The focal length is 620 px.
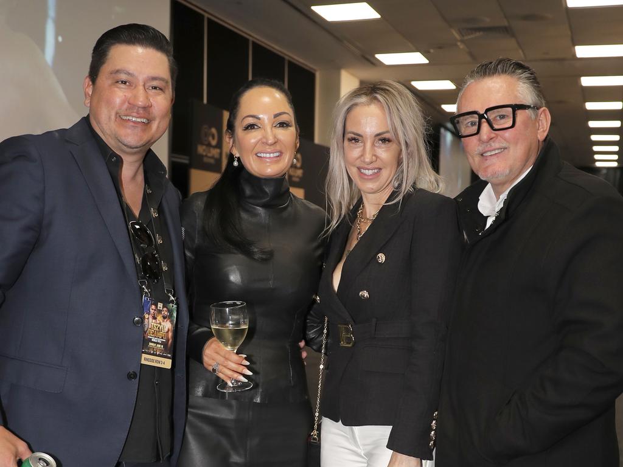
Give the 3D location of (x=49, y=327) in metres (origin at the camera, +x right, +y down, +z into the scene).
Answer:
(-0.74, 0.26, 1.76)

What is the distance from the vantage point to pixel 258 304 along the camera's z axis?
2.34 meters

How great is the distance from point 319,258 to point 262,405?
1.98 feet

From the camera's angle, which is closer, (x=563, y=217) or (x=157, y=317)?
(x=563, y=217)

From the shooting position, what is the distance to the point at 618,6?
7.34 m

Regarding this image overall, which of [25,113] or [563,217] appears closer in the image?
[563,217]

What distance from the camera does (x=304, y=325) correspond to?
255 centimetres

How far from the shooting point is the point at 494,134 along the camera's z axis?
6.11ft

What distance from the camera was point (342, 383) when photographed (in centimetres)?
206

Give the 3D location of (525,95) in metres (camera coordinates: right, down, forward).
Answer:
(0.64, -0.41, 1.85)

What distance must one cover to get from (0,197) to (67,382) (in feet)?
1.78

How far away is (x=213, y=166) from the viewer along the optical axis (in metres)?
7.27

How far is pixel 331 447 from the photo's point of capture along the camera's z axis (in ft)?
6.89

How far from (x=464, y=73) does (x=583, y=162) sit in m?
15.1

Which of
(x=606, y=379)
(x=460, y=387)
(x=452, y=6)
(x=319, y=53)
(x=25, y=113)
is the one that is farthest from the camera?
(x=319, y=53)

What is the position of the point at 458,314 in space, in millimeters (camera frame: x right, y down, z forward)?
(429, 237, 1822)

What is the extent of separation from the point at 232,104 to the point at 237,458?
4.48ft

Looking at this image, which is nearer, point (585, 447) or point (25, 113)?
point (585, 447)

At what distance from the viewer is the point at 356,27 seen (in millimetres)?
8609

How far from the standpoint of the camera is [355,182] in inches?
88.6

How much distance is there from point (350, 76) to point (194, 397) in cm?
1021

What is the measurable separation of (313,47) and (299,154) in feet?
6.26

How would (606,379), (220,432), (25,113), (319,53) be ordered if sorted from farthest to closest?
(319,53) → (25,113) → (220,432) → (606,379)
